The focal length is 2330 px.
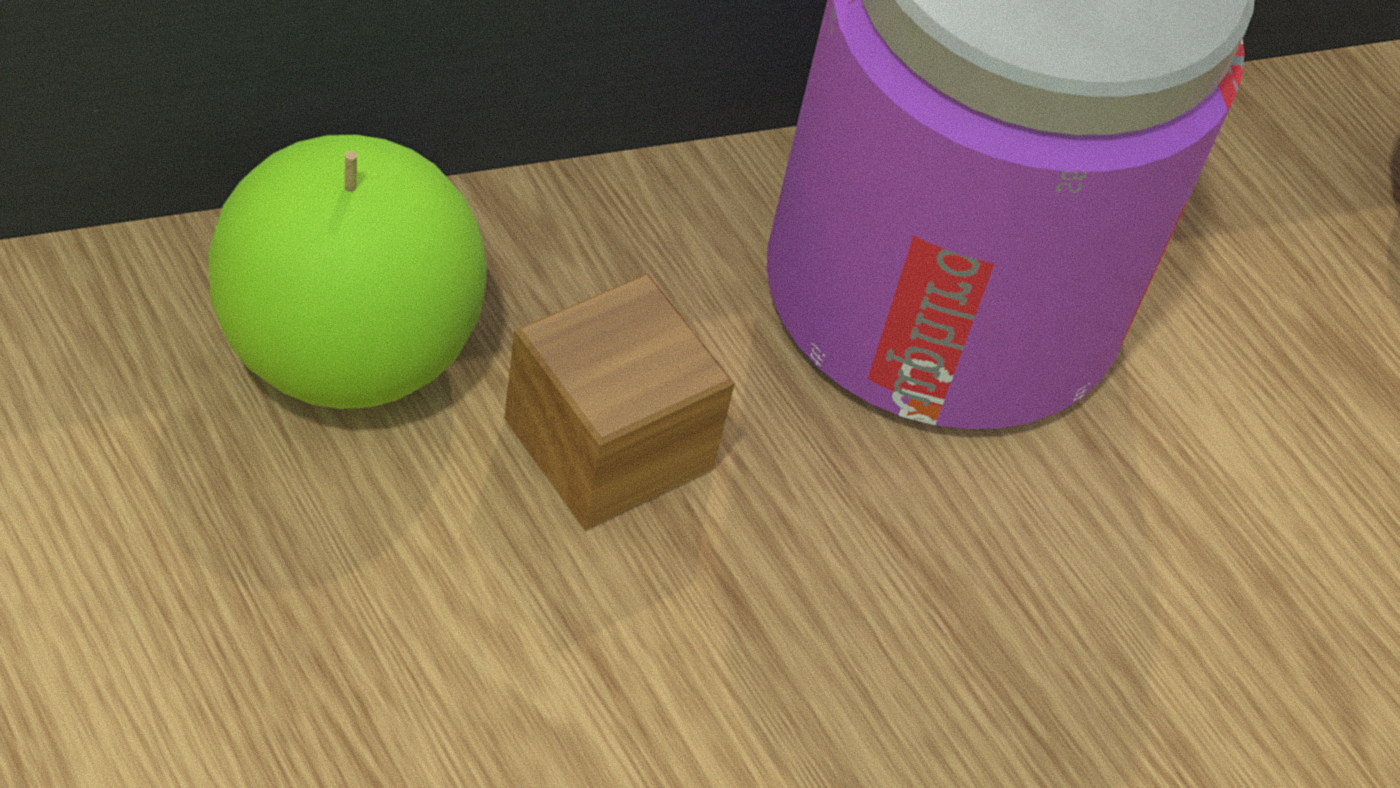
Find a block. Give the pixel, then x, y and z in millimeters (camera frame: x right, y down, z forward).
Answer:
[616, 400], at (-18, 1, 494)

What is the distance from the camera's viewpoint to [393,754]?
1.561 ft

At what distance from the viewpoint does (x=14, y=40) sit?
1.616ft

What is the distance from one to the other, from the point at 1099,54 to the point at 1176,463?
0.412 feet

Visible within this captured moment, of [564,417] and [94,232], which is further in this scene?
[94,232]

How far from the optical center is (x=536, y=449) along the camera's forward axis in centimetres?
51.9

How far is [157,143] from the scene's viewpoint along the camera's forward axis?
1.741 ft

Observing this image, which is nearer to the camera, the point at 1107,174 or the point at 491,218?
the point at 1107,174

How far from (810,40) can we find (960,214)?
0.345ft

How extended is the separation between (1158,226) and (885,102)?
2.71 inches

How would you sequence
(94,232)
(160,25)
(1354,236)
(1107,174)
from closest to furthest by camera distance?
(1107,174), (160,25), (94,232), (1354,236)

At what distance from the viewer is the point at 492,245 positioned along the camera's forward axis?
0.559 metres

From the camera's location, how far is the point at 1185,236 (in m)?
0.592

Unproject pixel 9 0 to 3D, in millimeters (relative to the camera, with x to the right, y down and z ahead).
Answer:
(-143, -82, 483)

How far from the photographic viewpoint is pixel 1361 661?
1.712 feet

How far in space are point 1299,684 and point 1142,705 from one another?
3.8 cm

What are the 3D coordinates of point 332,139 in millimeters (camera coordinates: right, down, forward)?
(-79, -55, 504)

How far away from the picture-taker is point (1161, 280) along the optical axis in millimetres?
582
